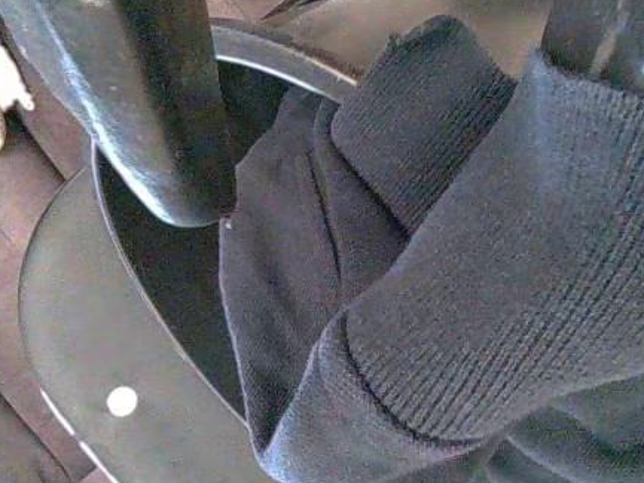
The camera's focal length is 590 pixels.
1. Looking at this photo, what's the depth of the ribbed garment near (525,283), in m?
0.063
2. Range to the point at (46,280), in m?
0.426
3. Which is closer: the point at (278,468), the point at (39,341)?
point at (278,468)
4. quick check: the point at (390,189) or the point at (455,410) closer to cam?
point at (455,410)
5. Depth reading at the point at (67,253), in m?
0.423
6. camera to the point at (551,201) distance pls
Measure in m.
0.063
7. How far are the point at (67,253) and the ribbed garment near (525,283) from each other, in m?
0.410
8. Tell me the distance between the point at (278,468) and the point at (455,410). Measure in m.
0.055
